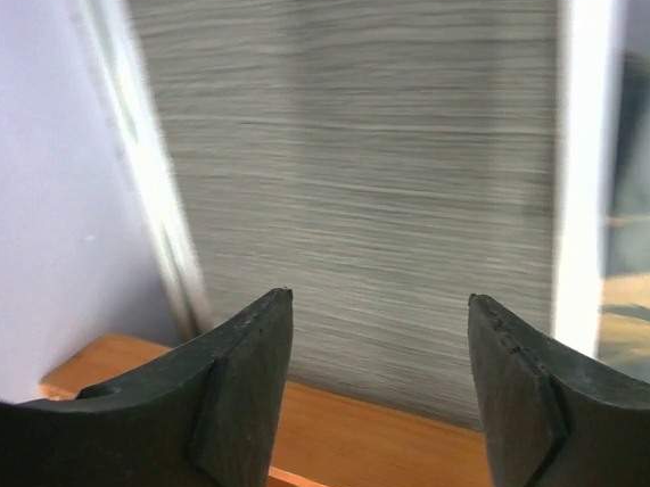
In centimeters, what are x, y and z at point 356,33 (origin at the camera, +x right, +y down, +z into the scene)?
(1.1, -6.9, 16.1)

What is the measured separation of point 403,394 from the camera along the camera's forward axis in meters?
0.23

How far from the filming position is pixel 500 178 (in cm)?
15.9

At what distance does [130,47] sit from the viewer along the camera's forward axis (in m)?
0.21

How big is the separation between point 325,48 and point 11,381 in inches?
9.68

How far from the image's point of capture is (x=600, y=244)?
152mm

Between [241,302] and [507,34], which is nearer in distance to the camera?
[507,34]

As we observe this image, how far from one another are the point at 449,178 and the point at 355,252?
5.4 centimetres

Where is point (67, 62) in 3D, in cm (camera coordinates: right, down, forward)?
(-13.6, -9.8, 28.0)

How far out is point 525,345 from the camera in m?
0.09

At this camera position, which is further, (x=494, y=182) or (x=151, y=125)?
(x=151, y=125)

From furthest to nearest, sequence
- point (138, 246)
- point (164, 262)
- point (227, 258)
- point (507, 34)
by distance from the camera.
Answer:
point (138, 246)
point (164, 262)
point (227, 258)
point (507, 34)

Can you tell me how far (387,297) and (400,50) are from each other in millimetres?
99

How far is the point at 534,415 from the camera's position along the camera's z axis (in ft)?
0.25

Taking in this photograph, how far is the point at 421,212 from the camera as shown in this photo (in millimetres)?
180

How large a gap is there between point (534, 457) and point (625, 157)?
10.1 cm

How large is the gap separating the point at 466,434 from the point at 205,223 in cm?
15.5

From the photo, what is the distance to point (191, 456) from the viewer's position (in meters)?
0.08

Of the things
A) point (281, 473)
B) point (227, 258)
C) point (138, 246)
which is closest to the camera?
point (281, 473)

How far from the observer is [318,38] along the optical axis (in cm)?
16.9

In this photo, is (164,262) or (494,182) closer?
(494,182)

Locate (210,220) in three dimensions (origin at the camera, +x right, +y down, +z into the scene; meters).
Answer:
(-0.052, -0.011, 0.238)

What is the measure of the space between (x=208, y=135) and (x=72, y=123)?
119mm
